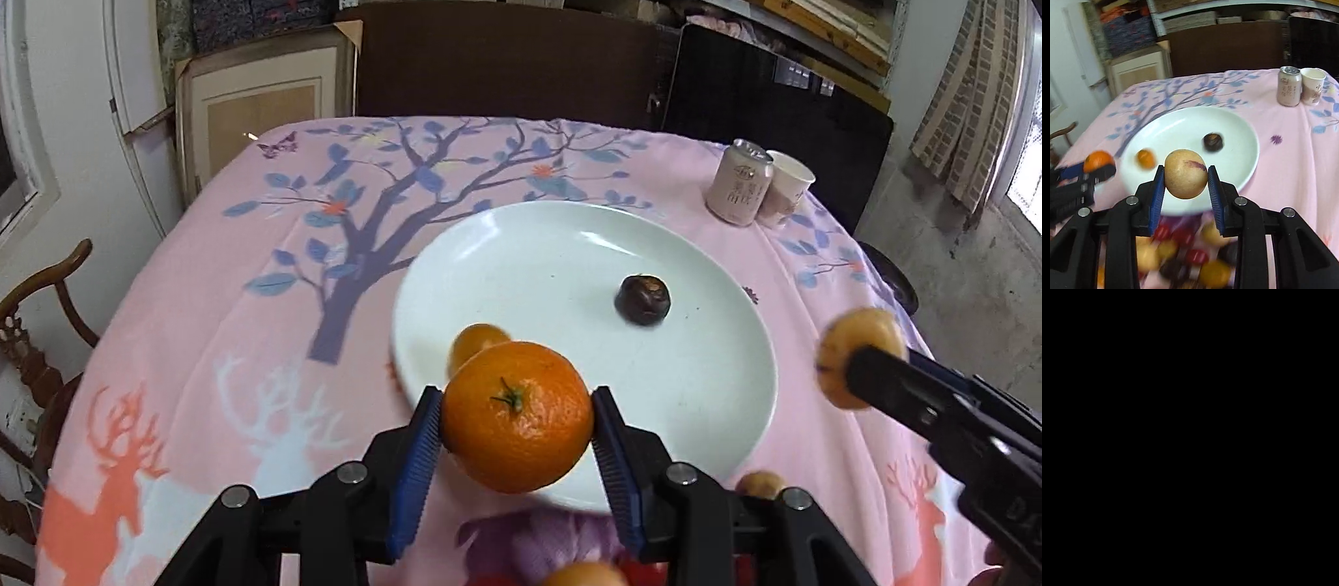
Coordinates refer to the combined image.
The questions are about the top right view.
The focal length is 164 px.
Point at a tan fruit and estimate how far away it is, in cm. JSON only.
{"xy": [1185, 177], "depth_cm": 11.2}
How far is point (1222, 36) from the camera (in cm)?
95.4
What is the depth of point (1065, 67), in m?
0.99
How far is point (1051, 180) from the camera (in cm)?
14.7
